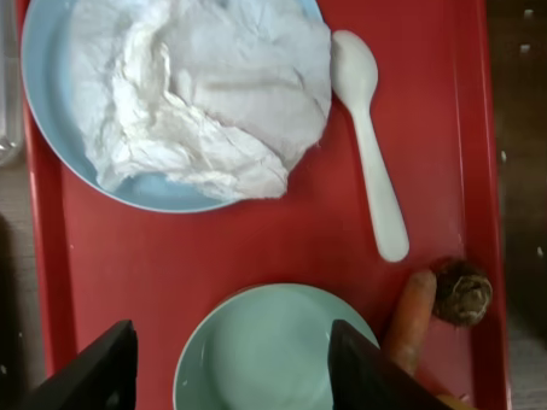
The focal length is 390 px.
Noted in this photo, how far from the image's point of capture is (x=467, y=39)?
10.84 inches

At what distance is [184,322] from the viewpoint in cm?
25.3

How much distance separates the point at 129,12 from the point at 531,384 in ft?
1.224

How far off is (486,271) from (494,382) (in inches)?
3.00

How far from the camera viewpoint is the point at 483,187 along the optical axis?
27.6 centimetres

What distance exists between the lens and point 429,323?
0.281 m

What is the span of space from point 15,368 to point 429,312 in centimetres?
27.0

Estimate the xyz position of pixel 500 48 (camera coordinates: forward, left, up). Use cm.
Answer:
(29.1, -16.0, 11.1)

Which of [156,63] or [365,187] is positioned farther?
[365,187]

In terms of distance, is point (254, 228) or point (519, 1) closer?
point (254, 228)

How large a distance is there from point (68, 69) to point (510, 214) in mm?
311

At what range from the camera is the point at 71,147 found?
21.9 centimetres

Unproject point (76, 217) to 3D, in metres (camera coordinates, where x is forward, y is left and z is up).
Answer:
(0.240, 0.126, -0.008)

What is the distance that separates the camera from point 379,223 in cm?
26.8

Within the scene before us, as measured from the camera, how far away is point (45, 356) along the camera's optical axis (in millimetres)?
226

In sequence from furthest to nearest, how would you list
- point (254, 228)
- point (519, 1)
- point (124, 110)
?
point (519, 1) → point (254, 228) → point (124, 110)

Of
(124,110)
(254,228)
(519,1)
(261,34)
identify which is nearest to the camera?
(124,110)

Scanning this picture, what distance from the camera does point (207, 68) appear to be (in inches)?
8.71

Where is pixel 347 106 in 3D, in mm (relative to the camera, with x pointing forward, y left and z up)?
(265, -48, 65)

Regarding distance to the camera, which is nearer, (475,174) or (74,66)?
(74,66)

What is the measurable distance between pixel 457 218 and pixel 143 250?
0.707ft

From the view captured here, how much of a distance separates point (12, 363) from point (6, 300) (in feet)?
0.134

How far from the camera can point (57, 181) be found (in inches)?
9.27
